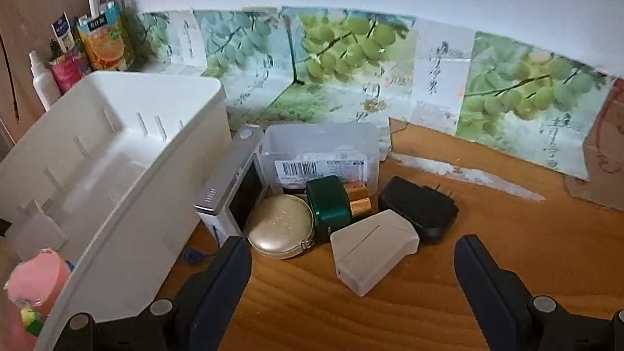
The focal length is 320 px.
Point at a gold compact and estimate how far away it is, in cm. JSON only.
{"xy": [281, 224], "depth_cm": 23.1}
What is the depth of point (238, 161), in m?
0.23
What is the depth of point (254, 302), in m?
0.20
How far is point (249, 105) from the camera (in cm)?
37.0
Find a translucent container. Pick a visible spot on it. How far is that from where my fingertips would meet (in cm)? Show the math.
Where the fingertips would meet: at (356, 241), depth ≈ 12.9 cm
Translucent container: at (295, 154), depth ≈ 23.2 cm
Ahead = object depth − fingertip depth = 23.2 − 12.9 = 10.3 cm
Right of the fingertips ≈ -4.4 cm
Down from the fingertips ≈ -3.6 cm
Straight-line distance = √(ahead² + right² + down²) = √(10.3² + (-4.4)² + (-3.6)²) = 11.8 cm
